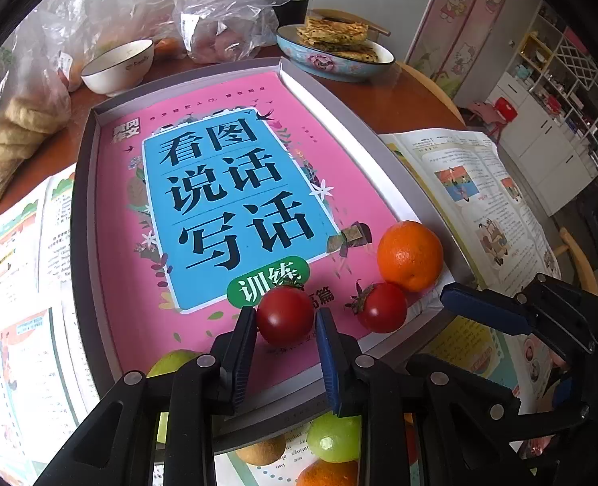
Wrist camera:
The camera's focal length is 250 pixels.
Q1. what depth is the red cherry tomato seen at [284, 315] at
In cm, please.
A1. 10.6 cm

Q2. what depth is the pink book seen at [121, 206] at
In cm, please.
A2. 14.8 cm

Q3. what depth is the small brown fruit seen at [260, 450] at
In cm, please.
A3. 8.8 cm

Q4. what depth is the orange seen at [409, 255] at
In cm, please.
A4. 12.6 cm

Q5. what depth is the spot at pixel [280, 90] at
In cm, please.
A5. 23.6 cm

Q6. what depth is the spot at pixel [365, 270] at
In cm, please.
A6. 15.5 cm

